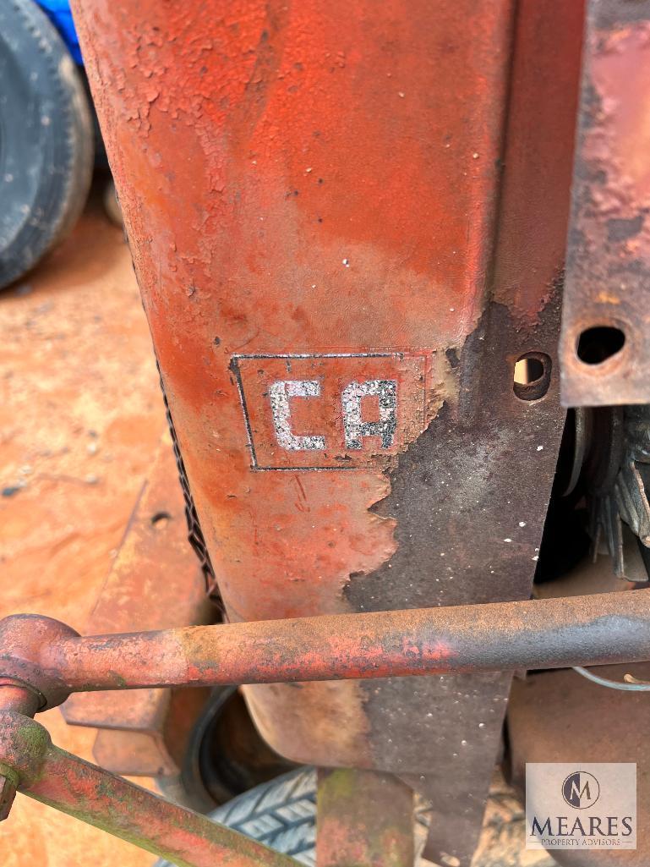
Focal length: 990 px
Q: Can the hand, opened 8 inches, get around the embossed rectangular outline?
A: yes
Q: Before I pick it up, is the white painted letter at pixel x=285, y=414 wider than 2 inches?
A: no
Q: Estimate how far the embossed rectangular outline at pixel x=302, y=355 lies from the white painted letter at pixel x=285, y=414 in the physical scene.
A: 1.4 inches
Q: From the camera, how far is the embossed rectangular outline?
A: 19.9 inches
